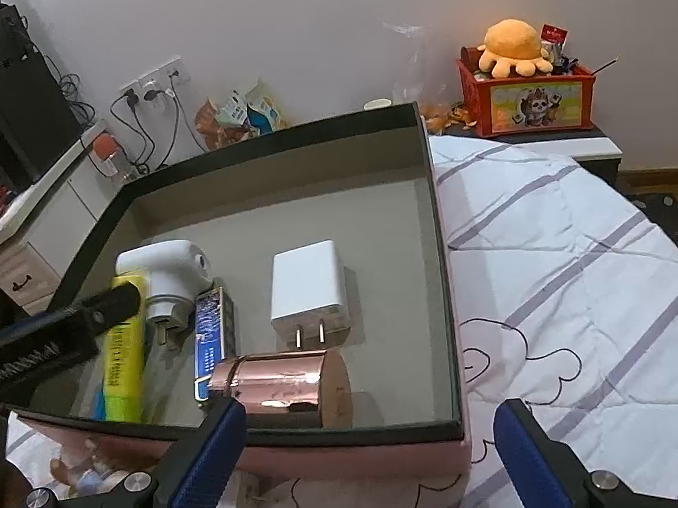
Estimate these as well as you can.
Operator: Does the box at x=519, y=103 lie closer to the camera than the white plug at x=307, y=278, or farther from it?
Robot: farther
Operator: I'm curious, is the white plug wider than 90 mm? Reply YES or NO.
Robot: NO
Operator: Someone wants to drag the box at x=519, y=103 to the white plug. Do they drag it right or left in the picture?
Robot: left
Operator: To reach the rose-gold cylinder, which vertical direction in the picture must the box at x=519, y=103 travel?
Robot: down
